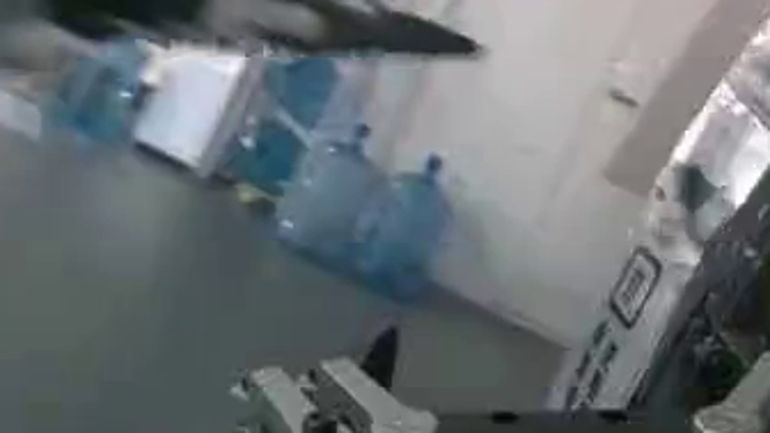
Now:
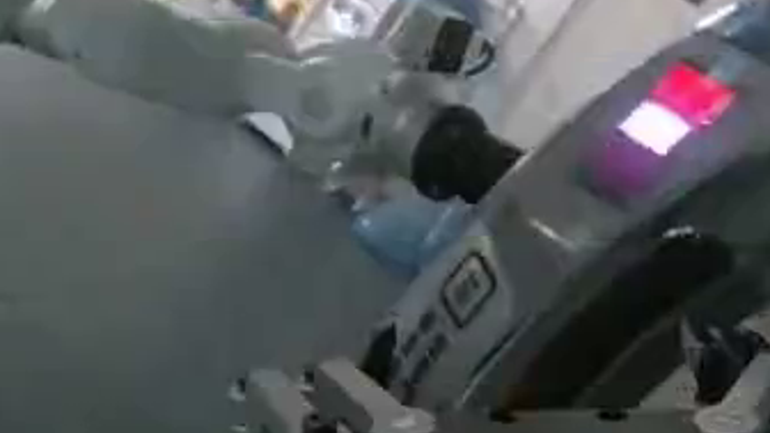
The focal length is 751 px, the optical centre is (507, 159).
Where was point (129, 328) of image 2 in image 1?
out of view
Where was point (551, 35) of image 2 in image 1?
out of view
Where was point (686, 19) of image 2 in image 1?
out of view
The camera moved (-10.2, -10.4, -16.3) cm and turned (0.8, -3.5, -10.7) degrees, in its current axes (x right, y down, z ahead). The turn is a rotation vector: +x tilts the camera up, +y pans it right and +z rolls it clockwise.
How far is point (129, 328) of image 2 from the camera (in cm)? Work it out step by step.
Same point in image 1: out of view, so can't triangulate
Depth by eye: about 134.3 cm
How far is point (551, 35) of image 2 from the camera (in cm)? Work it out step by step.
Same point in image 1: out of view, so can't triangulate
Depth by eye: about 325.7 cm
